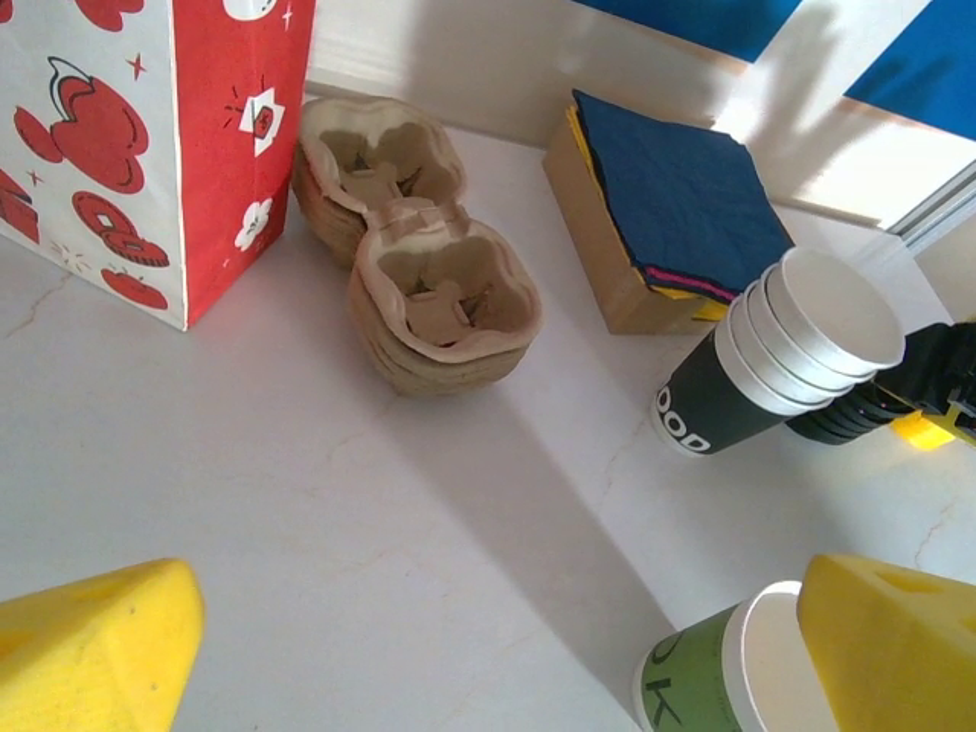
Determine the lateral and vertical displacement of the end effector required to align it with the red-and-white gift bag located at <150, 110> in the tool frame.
14.1 cm left, 6.1 cm up
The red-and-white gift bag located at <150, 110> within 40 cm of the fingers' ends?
Yes
